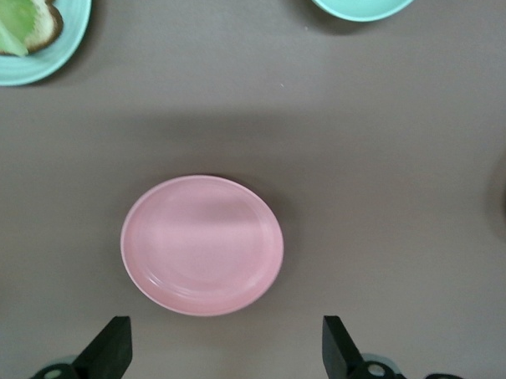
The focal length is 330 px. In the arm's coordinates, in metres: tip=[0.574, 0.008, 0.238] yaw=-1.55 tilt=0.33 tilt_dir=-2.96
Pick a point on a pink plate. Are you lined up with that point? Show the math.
Pink plate: pixel (201, 243)
Where the gripper would land: (228, 170)
Gap right in the picture ≈ -0.037 m
Gap up in the picture ≈ -0.097 m
Picture right, in the arm's axes = (cos(yaw), sin(yaw)) = (cos(-1.55), sin(-1.55)) = (0.021, -1.000)
Picture up, in the arm's axes = (-sin(yaw), cos(yaw)) = (1.000, 0.021)
Move = gap right · picture right + gap up · picture up = -0.037 · (0.021, -1.000) + (-0.097) · (1.000, 0.021) = (-0.098, 0.035) m
Goal = tip + move = (0.574, 0.008) + (-0.098, 0.035) = (0.476, 0.043) m
Length of the move = √((-0.098)² + 0.035²) = 0.104 m
Lined up (within 0.02 m)? 0.104 ≥ 0.02, so no
